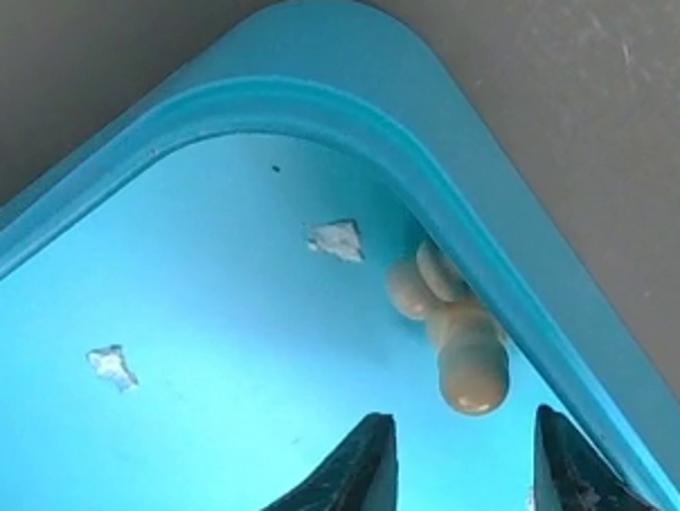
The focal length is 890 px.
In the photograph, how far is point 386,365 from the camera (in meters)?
0.167

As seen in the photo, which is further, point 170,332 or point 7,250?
point 170,332

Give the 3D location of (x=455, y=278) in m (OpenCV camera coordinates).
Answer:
(0.020, 0.004, 0.153)

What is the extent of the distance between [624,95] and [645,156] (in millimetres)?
11

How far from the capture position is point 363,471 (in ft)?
0.370

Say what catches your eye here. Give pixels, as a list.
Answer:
- blue tray (559,305)

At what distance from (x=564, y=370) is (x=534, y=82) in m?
0.059

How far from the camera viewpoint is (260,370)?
0.170 meters

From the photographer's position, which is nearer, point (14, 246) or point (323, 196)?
point (14, 246)

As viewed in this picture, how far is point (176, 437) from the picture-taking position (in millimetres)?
178

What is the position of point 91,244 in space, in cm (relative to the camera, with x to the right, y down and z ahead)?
(-4.2, -0.2, 16.2)

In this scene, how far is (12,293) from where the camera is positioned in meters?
0.168

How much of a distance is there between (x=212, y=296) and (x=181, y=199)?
19mm

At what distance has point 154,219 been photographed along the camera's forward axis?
159 millimetres

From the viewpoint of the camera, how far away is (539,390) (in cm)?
16.6

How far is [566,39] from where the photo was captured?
0.462ft
